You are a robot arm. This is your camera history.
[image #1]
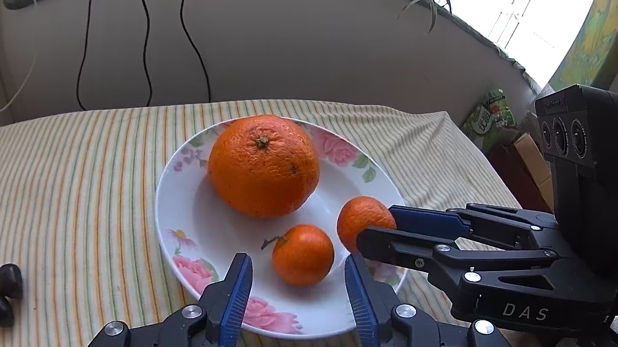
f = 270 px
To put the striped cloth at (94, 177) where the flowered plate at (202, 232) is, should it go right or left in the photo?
Right.
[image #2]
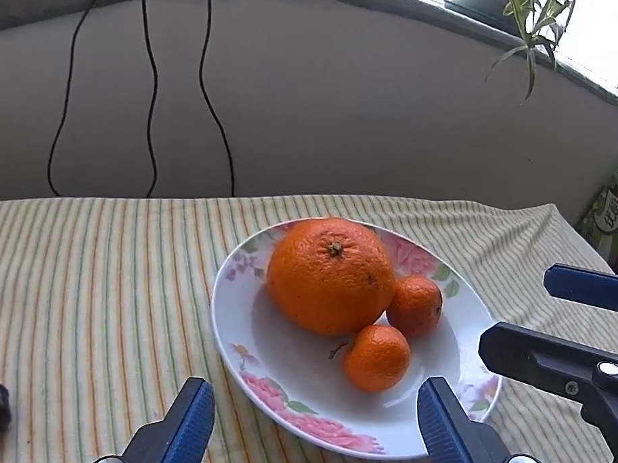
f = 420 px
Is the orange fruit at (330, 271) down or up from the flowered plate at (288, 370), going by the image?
Up.
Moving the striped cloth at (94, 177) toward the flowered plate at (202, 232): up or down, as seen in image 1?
Down.
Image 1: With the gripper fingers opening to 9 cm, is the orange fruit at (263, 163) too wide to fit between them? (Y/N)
N.
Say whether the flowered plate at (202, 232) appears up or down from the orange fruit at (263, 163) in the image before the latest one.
Down.
